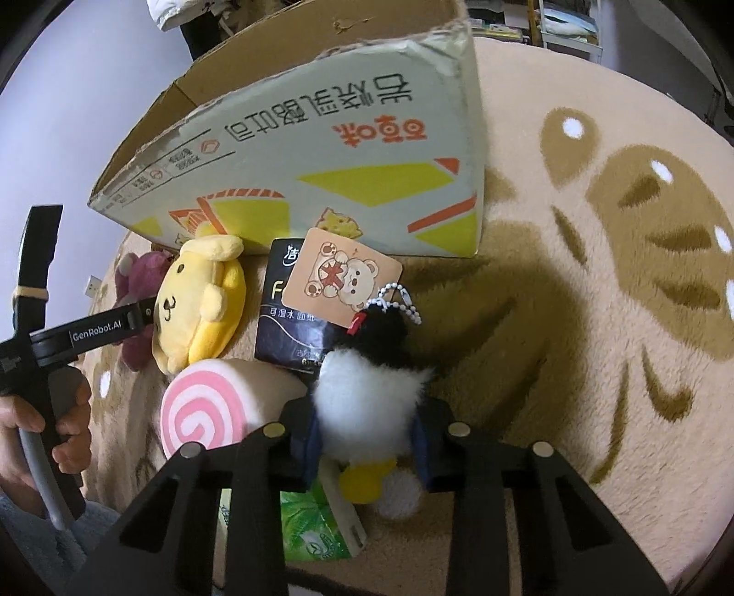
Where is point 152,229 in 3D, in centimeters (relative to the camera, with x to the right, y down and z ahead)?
(-14.8, -5.3, 15.1)

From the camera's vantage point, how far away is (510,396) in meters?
0.106

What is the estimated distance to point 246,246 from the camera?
0.532ft

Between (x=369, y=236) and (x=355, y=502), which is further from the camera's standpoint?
(x=369, y=236)

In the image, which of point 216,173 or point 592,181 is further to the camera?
point 592,181

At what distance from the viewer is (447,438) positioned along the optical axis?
72mm

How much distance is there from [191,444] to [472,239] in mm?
131

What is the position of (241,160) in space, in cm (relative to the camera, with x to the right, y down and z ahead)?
(-4.3, -5.0, 8.3)

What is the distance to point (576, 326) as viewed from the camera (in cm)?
10.3

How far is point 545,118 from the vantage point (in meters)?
0.142

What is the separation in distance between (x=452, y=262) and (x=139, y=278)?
0.223 m

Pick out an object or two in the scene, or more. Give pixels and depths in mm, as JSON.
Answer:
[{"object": "black-and-white penguin plush", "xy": [367, 384], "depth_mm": 94}, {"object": "bear-print tag", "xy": [341, 279], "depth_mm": 130}, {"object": "pink swirl roll plush", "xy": [211, 412], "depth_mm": 98}, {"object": "green tissue pack", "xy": [316, 527], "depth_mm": 90}]

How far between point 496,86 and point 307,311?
0.782 ft

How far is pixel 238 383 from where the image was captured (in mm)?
99

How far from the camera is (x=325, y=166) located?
8.5 cm

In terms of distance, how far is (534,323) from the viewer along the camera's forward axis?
0.365 ft

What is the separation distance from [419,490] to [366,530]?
3.6 centimetres

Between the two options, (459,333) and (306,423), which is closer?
(306,423)
